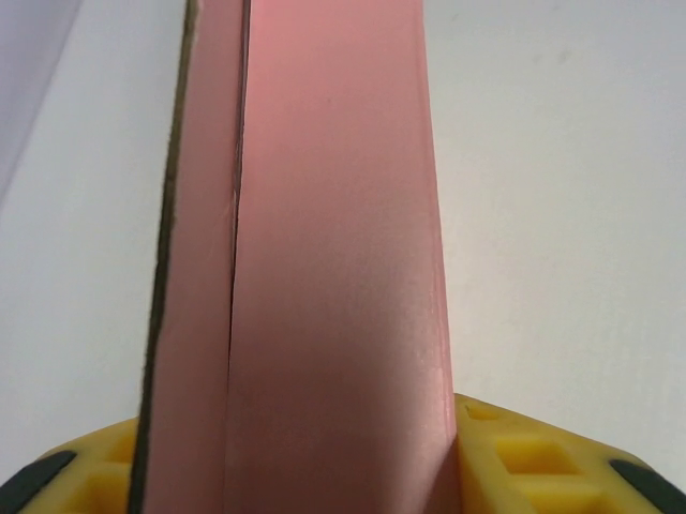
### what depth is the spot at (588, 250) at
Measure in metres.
0.201 m

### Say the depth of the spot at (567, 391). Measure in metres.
0.192 m

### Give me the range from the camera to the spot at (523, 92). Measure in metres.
0.233 m

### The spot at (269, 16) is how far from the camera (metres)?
0.092 m

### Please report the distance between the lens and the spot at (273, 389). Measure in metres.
0.075 m

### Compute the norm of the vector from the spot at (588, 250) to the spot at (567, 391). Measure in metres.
0.068 m

